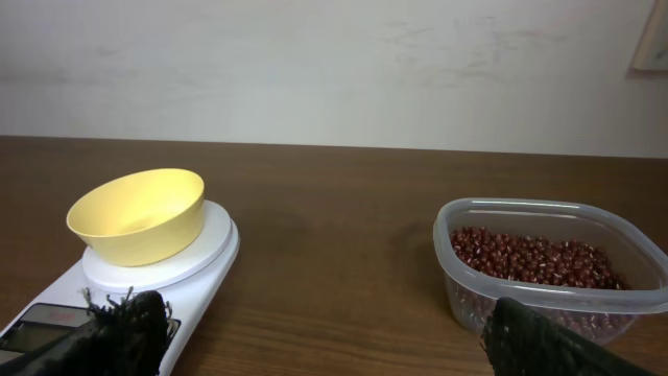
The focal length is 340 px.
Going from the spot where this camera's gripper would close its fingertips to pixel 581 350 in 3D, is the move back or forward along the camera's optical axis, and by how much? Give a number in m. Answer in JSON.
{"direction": "back", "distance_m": 0.031}

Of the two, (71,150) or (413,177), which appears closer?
(413,177)

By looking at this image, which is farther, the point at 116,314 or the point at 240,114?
the point at 240,114

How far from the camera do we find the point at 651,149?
0.553 m

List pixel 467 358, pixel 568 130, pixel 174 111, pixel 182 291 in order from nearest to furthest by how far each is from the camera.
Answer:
pixel 467 358 < pixel 182 291 < pixel 568 130 < pixel 174 111

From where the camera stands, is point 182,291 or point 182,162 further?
point 182,162

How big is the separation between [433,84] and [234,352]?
0.483 m

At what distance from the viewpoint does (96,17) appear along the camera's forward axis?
58.8 cm

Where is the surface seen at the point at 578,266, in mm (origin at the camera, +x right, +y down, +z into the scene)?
(206, 66, 279)

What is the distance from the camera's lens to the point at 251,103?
0.622 m

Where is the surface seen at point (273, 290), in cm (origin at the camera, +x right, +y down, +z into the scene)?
(-5.5, 10.1, 32.9)

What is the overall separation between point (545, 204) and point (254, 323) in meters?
0.285

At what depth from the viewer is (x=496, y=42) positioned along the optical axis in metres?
0.512

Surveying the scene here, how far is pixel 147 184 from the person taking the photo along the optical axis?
14.51 inches

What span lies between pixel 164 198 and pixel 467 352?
0.332 meters

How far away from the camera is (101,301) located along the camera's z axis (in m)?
0.294

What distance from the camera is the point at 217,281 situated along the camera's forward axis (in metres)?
0.319

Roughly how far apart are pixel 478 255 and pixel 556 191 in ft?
0.881

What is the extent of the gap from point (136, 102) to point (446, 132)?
1.933 ft

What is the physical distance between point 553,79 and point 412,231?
35.6 cm

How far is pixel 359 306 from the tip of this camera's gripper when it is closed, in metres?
0.228

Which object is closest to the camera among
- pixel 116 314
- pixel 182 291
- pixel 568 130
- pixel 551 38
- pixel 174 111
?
pixel 116 314

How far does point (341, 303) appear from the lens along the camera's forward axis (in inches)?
12.33

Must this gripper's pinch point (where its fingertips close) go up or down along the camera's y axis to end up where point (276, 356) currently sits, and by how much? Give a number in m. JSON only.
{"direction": "down", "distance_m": 0.100}

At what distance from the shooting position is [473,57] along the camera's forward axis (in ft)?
1.731

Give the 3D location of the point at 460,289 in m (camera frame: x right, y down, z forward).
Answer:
(0.098, 0.078, 0.256)

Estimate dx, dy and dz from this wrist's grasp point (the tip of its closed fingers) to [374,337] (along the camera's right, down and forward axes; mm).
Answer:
(36, 90, 185)
